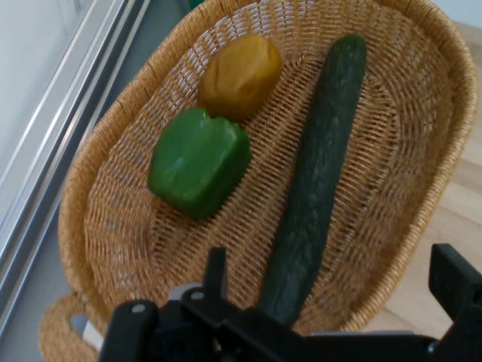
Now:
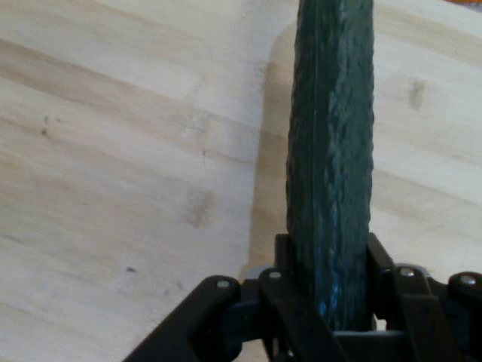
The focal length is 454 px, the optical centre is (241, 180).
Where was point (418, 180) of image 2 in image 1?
out of view
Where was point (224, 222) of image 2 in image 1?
out of view
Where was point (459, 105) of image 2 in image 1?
out of view
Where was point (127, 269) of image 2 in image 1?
out of view
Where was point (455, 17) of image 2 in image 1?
out of view
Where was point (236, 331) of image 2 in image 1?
moved
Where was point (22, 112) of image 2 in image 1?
out of view
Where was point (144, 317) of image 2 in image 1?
out of view
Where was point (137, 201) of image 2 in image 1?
out of view
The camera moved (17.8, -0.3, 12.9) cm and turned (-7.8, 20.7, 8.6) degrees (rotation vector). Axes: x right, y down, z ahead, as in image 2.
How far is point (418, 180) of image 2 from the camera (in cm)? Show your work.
In image 1: out of view, so can't triangulate
Estimated depth: about 26.3 cm
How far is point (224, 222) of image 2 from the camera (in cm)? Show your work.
In image 1: out of view, so can't triangulate
Estimated depth: about 24.8 cm
